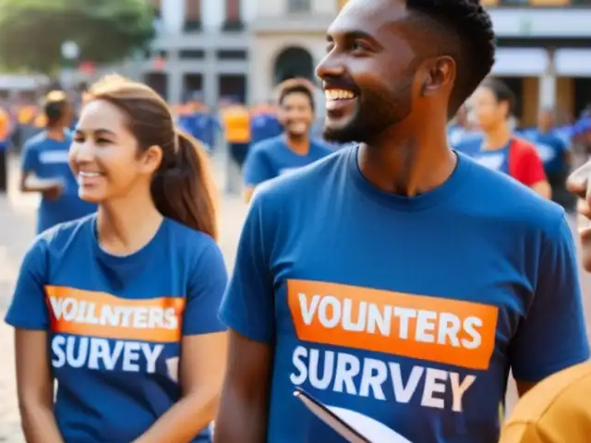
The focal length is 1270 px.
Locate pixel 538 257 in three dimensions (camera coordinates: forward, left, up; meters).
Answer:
(2.49, -0.47, -0.07)

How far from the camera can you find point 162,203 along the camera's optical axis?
3.86m

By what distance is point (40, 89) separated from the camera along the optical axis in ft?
167

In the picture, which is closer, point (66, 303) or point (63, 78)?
point (66, 303)

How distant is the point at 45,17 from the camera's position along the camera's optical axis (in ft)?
161

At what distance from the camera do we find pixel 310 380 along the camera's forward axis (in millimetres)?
2499

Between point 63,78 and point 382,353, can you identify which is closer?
point 382,353

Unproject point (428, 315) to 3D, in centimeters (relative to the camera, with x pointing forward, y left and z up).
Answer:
(243, -25, -18)

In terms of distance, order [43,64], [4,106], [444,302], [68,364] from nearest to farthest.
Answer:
[444,302] < [68,364] < [4,106] < [43,64]

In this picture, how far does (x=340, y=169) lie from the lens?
8.58 feet

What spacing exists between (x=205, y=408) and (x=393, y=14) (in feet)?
4.55

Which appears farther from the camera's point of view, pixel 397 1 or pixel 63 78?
pixel 63 78

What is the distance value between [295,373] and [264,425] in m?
0.18

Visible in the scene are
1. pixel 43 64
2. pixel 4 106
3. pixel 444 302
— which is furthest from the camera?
pixel 43 64

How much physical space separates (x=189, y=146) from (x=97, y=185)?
1.42 feet

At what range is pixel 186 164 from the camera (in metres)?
3.95

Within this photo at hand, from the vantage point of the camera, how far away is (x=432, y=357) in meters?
2.44

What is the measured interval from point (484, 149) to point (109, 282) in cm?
550

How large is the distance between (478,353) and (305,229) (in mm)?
413

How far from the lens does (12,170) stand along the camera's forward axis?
95.0 feet

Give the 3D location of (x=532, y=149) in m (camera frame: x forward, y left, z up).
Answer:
(8.49, -1.56, 0.48)

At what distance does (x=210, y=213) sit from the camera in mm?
3903

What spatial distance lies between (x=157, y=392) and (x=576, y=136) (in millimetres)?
28106
